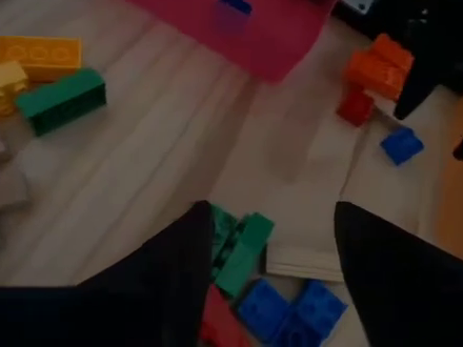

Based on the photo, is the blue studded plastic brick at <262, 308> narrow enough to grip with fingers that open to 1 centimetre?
no
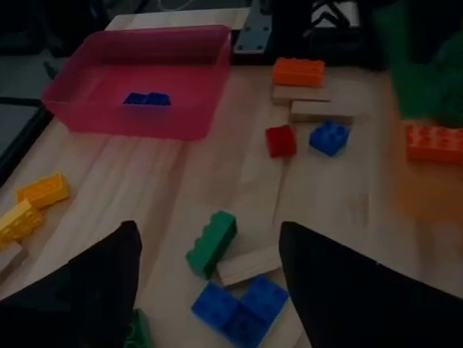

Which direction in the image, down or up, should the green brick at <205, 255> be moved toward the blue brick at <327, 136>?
up
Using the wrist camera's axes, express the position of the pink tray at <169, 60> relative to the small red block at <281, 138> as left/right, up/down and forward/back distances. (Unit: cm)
left 14.2 centimetres, then up 15.7 centimetres, then forward 16.5 centimetres
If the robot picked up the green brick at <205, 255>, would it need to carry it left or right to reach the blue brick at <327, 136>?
right
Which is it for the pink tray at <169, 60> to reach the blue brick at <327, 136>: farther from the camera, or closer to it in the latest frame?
closer
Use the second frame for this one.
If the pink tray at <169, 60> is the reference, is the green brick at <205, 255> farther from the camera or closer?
closer
